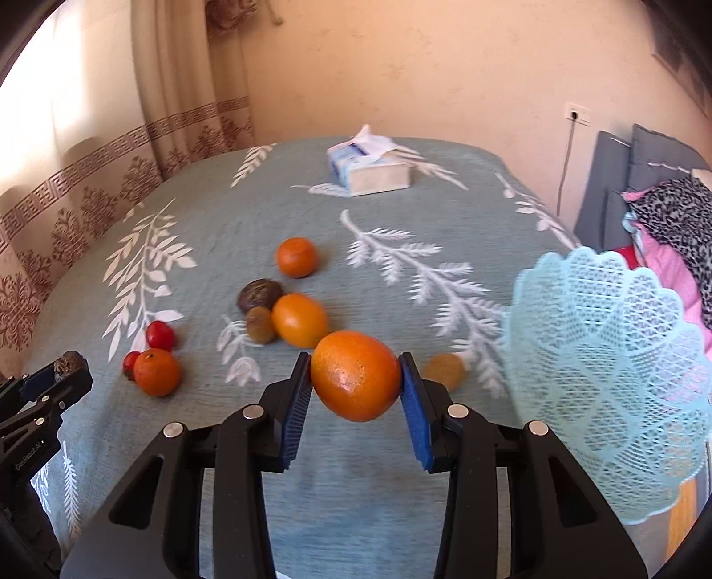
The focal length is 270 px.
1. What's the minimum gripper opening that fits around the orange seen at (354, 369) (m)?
0.039 metres
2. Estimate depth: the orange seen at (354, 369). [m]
0.101 metres
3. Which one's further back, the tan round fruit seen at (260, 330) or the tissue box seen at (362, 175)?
the tissue box
